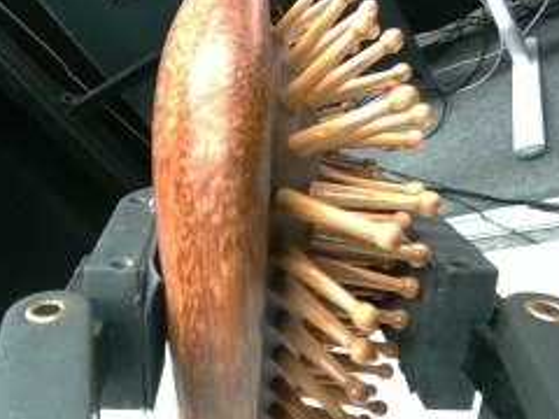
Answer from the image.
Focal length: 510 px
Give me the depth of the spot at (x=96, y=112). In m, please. Roughly 1.340 m
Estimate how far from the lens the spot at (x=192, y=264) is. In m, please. Roughly 0.065 m
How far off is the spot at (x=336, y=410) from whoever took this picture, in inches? Roughly 3.3 in
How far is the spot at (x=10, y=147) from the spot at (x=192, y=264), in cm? Roughly 140.1 cm
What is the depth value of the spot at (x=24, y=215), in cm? Roughly 126.8 cm
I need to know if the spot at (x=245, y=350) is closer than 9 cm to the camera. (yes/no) Yes
